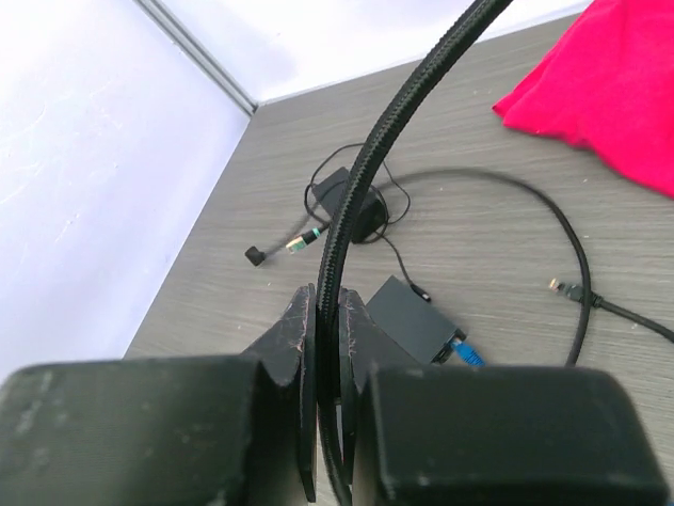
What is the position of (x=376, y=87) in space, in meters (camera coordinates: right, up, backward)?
(0.067, 0.278, -0.698)

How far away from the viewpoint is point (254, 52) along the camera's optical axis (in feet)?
2.742

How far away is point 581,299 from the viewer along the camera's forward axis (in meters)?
0.346

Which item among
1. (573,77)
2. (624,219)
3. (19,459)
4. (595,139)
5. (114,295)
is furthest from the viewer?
(114,295)

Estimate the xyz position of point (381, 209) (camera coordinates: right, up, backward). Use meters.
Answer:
(0.054, 0.053, -0.511)

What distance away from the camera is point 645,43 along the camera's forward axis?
404 mm

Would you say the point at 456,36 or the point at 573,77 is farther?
the point at 573,77

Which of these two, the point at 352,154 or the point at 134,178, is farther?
the point at 134,178

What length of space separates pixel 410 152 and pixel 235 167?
414 mm

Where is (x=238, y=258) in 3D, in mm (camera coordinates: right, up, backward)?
(-159, -9, -673)

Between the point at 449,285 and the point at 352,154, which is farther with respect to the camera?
the point at 352,154

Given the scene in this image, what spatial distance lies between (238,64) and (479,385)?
971 millimetres

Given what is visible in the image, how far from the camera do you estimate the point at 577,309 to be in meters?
0.349

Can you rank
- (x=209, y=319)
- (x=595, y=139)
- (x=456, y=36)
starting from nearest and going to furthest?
(x=456, y=36)
(x=595, y=139)
(x=209, y=319)

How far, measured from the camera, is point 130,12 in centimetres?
78.2

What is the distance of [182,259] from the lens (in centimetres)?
77.6

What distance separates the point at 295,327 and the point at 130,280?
31.34 inches

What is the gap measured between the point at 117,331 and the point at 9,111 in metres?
0.407

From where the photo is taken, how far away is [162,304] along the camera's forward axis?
0.734m

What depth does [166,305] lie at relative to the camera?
72.5 cm

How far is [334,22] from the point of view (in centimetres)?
70.8

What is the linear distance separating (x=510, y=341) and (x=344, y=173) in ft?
1.004

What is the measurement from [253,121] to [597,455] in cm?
95.5
